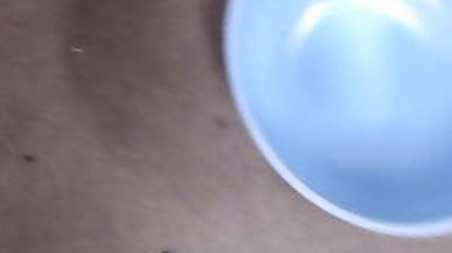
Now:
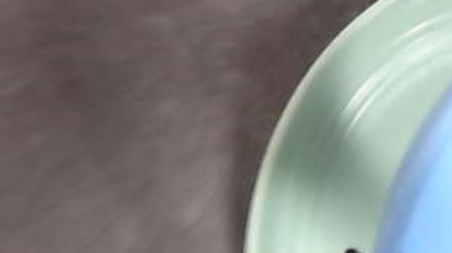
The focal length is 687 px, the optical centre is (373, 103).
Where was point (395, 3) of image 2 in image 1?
out of view
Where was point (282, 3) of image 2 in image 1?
out of view
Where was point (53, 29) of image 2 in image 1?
out of view
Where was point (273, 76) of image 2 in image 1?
out of view
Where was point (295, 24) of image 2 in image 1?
out of view
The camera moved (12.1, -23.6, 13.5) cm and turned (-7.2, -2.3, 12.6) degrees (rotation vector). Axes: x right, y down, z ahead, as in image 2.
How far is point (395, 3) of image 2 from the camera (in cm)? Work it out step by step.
Same point in image 1: out of view, so can't triangulate
Depth ≈ 21.8 cm
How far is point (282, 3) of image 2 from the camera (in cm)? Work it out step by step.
Same point in image 1: out of view, so can't triangulate
Depth ≈ 23.5 cm
